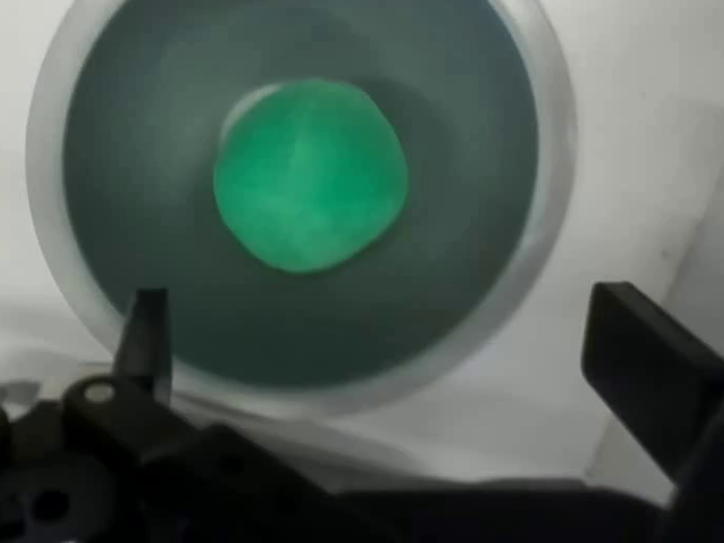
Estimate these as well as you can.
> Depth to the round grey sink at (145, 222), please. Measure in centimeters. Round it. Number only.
23
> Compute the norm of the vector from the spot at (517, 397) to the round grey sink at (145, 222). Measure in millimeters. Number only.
132
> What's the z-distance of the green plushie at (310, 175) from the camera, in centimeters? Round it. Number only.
20
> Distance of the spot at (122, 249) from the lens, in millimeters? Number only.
225
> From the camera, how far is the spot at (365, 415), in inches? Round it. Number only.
10
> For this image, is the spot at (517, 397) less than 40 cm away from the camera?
Yes.
